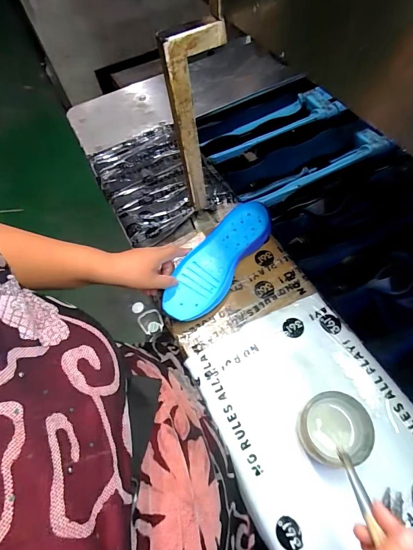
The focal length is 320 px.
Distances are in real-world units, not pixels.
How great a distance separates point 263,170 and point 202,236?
0.328m

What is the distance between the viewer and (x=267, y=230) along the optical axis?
1.941ft

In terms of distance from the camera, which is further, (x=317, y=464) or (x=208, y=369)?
(x=208, y=369)

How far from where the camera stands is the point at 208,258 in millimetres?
570

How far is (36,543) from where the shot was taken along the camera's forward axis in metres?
0.166

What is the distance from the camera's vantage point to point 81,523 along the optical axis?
186 mm

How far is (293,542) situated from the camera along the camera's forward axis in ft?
1.262

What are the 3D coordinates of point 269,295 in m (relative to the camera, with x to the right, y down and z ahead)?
(0.109, 0.031, 0.544)

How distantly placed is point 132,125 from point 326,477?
84.0cm

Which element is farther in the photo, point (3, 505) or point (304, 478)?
point (304, 478)

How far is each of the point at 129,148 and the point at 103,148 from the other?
0.067 metres

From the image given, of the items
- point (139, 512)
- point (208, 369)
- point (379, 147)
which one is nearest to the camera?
point (139, 512)

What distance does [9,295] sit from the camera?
0.219 metres

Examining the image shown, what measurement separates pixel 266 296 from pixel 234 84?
671mm

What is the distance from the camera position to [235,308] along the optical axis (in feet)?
1.773

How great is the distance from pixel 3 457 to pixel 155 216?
0.518m

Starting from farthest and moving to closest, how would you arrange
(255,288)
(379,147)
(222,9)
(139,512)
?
(379,147) > (255,288) > (222,9) > (139,512)

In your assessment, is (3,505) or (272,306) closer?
(3,505)

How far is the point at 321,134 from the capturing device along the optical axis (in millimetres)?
796

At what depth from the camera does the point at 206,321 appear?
537 millimetres

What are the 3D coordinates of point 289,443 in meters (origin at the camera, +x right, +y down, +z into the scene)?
(0.112, 0.220, 0.431)

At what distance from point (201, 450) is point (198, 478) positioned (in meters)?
0.027

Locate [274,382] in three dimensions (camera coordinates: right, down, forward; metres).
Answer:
(0.102, 0.155, 0.475)
